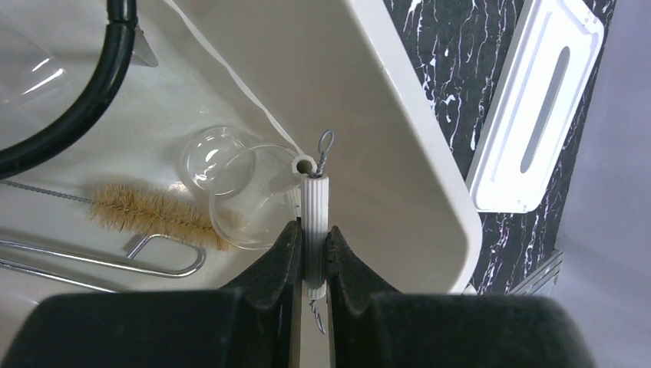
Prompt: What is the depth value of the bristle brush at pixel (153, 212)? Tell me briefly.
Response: Maybe 0.205 metres.

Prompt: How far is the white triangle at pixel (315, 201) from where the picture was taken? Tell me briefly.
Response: Roughly 0.123 metres.

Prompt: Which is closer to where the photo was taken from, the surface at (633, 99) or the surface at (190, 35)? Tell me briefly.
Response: That would be the surface at (190, 35).

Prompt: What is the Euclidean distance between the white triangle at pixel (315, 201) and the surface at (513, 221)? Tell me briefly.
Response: Approximately 0.525 metres.

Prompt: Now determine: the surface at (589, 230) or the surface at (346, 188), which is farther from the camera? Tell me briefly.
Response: The surface at (589, 230), by depth.

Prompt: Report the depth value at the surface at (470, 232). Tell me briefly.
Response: About 0.149 metres.

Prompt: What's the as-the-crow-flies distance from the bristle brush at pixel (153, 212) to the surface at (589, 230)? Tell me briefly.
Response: The distance is about 0.790 metres.

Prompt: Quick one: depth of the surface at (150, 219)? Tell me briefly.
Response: I'd say 0.205 metres.

